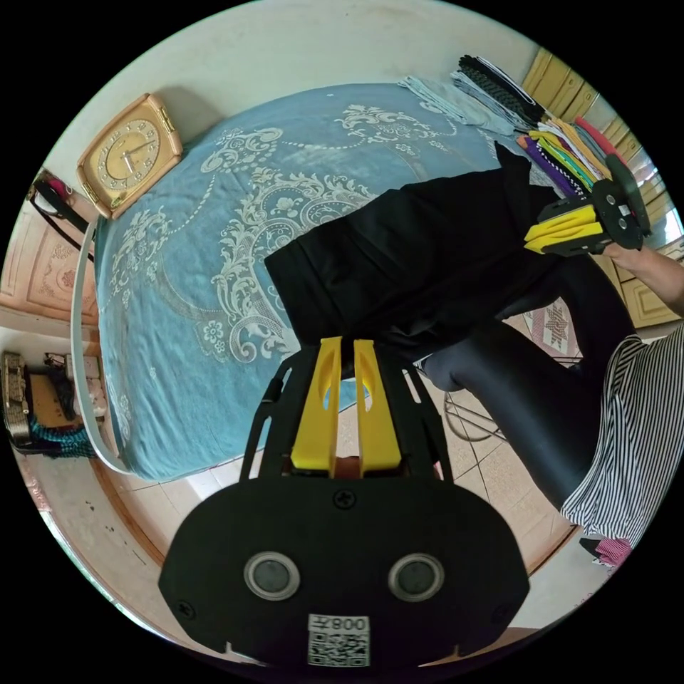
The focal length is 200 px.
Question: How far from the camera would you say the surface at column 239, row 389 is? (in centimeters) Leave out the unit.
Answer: 35.2

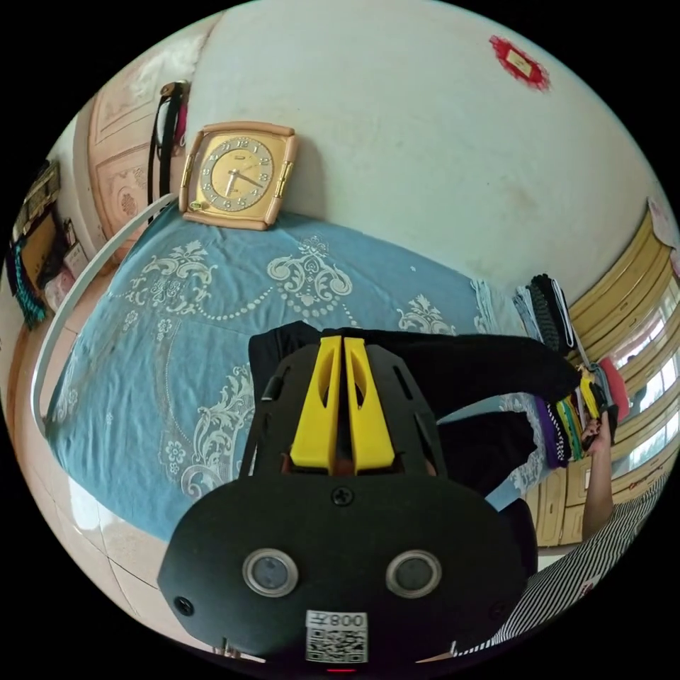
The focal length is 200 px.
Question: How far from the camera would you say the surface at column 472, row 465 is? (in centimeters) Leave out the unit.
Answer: 48.0

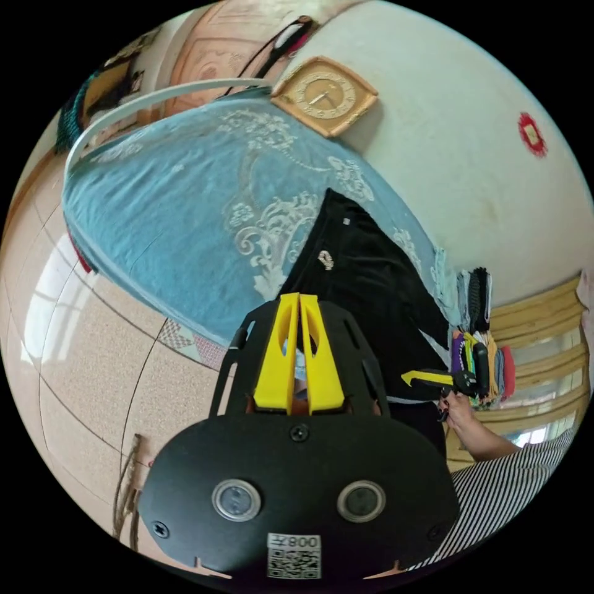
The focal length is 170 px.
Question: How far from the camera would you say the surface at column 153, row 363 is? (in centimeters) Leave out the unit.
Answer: 67.8

